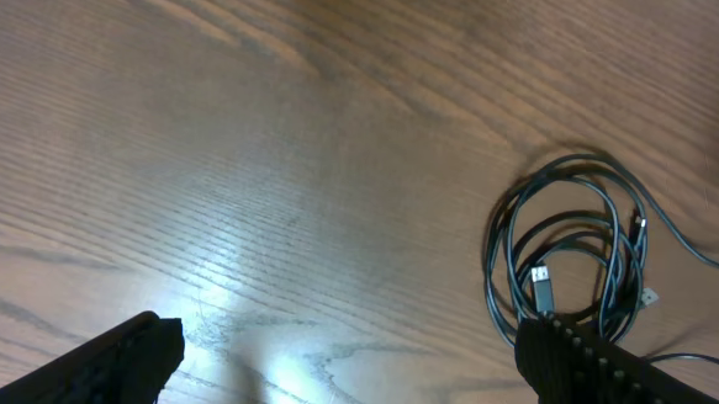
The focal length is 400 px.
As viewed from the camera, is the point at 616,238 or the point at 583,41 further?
the point at 616,238

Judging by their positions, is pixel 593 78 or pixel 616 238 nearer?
pixel 593 78

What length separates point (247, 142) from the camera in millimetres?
291

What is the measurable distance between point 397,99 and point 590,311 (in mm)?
256

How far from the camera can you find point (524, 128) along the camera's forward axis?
0.319 metres

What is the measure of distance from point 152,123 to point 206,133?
0.038 m

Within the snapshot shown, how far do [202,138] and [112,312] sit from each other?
0.495 feet

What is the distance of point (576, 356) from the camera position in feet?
0.274

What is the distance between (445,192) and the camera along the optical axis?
1.050 feet

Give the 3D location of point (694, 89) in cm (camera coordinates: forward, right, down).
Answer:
(33.4, 27.9, -9.4)

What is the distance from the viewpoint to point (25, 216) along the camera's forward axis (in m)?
0.279

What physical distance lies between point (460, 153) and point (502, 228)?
0.241 feet

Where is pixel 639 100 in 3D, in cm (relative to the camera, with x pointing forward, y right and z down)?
(32.8, 22.9, -8.3)

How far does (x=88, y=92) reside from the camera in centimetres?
26.9

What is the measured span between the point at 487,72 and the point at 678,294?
0.905 feet

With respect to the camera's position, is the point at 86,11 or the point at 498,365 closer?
the point at 86,11

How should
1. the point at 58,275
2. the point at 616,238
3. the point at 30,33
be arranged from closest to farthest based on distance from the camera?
the point at 30,33
the point at 58,275
the point at 616,238

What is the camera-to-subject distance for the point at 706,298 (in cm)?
37.5

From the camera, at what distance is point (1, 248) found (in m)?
0.281

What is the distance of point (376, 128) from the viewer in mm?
302

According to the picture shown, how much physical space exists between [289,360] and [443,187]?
0.617 ft

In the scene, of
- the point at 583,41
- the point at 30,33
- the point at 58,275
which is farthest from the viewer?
the point at 583,41

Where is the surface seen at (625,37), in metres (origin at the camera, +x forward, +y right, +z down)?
(0.317, 0.211, -0.131)
